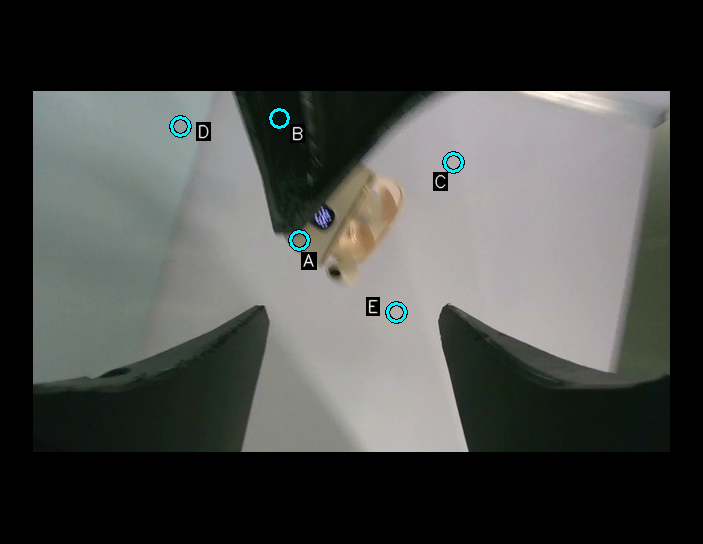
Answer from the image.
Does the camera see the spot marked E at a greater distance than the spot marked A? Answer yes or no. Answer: Yes
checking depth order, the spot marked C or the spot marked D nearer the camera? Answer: The spot marked D
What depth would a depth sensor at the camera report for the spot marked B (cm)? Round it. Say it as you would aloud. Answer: Twelve centimetres
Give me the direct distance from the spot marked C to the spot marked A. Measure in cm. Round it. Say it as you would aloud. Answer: Sixty-one centimetres
